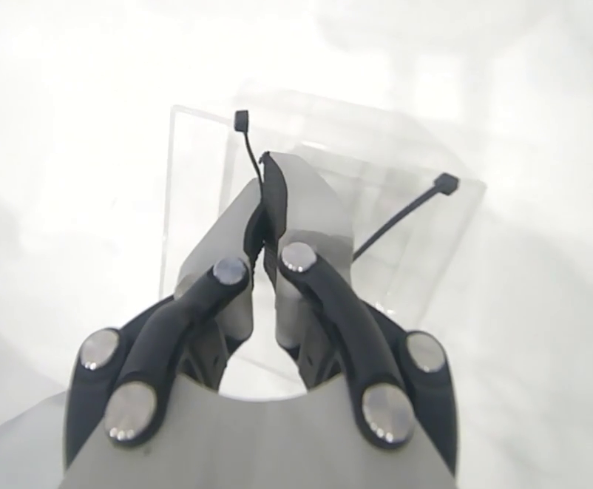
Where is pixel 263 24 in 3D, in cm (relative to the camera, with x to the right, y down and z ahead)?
(-1.1, -7.9, 10.7)

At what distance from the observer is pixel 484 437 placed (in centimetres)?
18.0

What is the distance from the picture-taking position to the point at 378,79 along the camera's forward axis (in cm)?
11.0

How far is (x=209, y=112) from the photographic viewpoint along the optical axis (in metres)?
0.129

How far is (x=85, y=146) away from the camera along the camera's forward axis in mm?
157

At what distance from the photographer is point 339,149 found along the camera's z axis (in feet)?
0.413

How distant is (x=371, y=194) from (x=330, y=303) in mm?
70

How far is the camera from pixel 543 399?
6.44 inches

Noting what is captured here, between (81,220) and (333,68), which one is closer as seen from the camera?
(333,68)

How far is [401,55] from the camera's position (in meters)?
0.105

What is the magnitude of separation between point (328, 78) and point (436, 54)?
3.5 cm

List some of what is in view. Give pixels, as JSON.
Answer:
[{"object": "clear box", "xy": [193, 196]}, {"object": "zip tie", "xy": [242, 120]}]

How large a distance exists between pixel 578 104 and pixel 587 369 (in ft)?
0.351

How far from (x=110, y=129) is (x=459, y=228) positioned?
0.159 meters

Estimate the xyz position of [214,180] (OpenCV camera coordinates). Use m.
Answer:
(-0.036, -0.029, 0.144)

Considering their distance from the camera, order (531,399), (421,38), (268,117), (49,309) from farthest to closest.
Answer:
(49,309) → (531,399) → (268,117) → (421,38)

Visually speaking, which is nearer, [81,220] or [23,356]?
[81,220]

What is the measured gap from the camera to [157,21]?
0.380 feet
